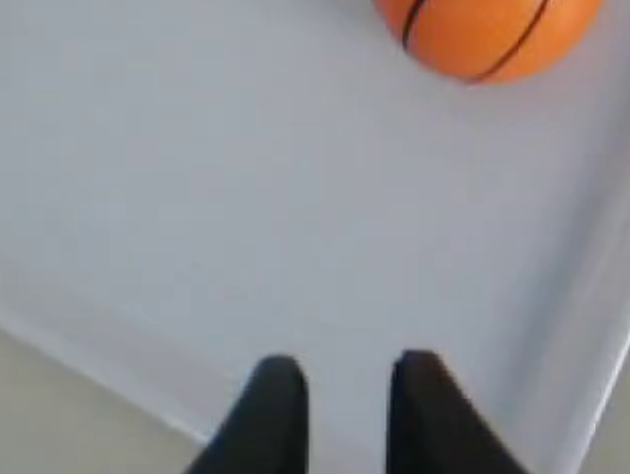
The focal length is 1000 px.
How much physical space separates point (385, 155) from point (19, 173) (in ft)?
0.411

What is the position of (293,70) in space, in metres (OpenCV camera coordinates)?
(-0.006, -0.050, 0.299)

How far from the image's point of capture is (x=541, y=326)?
274 millimetres

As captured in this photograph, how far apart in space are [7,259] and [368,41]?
0.458ft

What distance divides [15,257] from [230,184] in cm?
8.0

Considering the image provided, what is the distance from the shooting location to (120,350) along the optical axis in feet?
1.048

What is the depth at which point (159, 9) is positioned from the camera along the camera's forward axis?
1.033 feet

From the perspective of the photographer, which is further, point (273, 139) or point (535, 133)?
point (273, 139)

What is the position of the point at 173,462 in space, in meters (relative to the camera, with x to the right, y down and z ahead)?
(-0.013, 0.020, 0.094)

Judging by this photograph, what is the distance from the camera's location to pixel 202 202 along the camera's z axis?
31.0cm

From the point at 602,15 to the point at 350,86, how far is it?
74 mm

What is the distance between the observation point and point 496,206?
10.93 inches

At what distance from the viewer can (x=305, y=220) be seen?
0.298m

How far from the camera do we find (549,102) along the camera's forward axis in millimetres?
273

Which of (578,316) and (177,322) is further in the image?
(177,322)

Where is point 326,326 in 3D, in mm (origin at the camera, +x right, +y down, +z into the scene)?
(3, 26, 295)

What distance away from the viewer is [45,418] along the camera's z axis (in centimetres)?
32.9

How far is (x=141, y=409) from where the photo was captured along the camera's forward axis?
317 millimetres

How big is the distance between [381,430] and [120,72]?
13.8 cm

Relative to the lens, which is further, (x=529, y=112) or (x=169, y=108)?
(x=169, y=108)

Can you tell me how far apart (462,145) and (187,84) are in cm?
9.0
